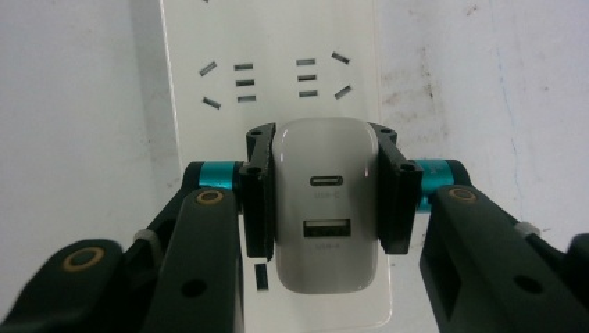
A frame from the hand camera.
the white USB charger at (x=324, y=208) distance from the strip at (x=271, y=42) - 77 millimeters
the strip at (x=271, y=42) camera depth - 121 millimeters
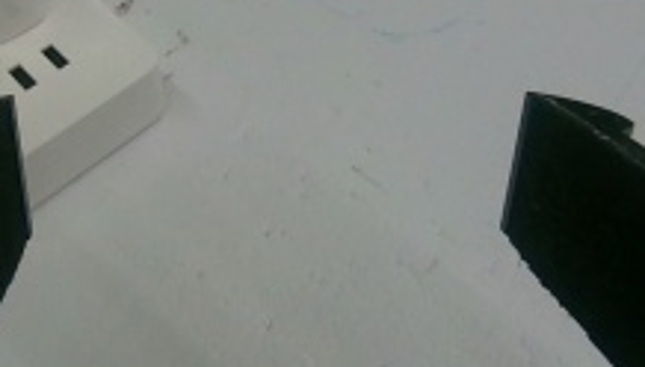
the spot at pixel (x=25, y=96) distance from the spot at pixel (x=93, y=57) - 28 millimeters
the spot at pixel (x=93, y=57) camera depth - 219 millimeters
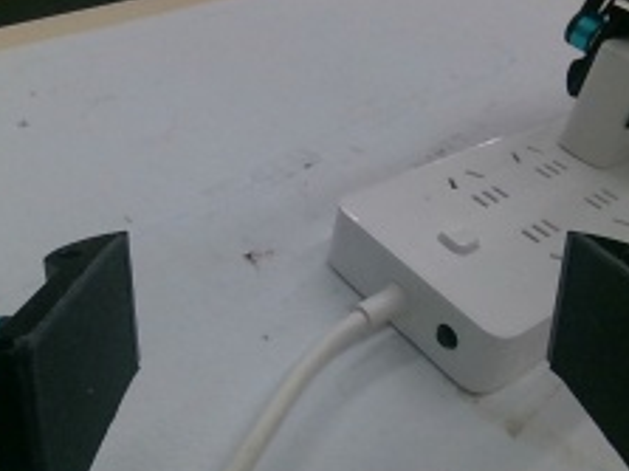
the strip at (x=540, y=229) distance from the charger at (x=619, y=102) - 74 millimeters
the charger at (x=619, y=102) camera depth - 266 millimeters
